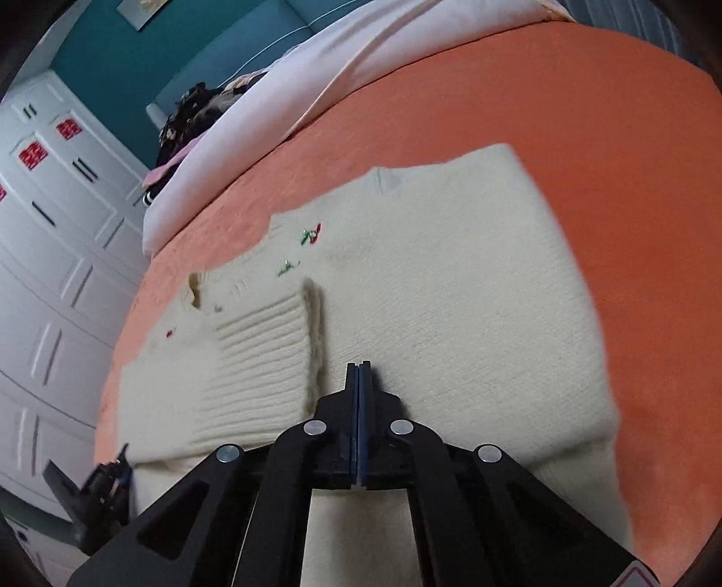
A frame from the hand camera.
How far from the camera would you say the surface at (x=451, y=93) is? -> 25.9 centimeters
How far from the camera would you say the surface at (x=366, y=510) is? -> 8.8 centimeters
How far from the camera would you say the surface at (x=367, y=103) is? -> 38.8 centimeters
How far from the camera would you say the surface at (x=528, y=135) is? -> 15.3 centimeters
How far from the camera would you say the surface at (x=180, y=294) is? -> 29.3 centimeters
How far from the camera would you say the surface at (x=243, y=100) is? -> 50.2 centimeters
